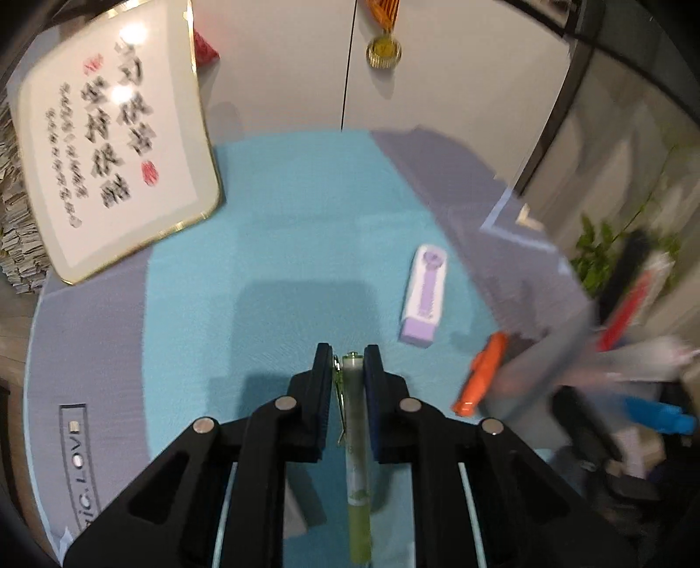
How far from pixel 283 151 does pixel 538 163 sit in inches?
29.51

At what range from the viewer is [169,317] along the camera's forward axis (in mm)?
155

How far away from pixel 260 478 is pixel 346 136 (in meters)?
0.364

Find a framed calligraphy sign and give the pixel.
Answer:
(114, 144)

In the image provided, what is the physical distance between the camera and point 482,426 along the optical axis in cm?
6.7

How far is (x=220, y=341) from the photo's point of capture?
15.2 cm

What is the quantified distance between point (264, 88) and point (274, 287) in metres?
0.420

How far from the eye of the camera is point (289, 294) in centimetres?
17.6

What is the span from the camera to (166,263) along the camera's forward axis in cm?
17.8

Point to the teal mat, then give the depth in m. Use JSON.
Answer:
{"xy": [285, 245], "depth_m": 0.199}

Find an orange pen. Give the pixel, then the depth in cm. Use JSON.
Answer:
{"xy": [481, 376], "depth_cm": 14.8}

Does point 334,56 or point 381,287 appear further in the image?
point 334,56

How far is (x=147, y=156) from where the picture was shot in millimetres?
152

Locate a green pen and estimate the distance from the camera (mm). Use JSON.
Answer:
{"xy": [355, 437], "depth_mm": 107}

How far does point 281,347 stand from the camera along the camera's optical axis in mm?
156

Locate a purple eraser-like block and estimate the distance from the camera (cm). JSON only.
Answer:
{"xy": [425, 297], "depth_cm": 17.0}

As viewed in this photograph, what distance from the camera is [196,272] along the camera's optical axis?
0.581ft

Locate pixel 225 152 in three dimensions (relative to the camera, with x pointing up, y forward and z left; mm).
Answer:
(163, 274, 153)

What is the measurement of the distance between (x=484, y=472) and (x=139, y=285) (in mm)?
237

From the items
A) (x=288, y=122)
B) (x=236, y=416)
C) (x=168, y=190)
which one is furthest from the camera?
(x=288, y=122)

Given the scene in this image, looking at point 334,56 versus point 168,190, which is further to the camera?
point 334,56

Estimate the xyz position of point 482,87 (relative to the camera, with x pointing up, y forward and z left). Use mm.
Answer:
(426, 407, -281)
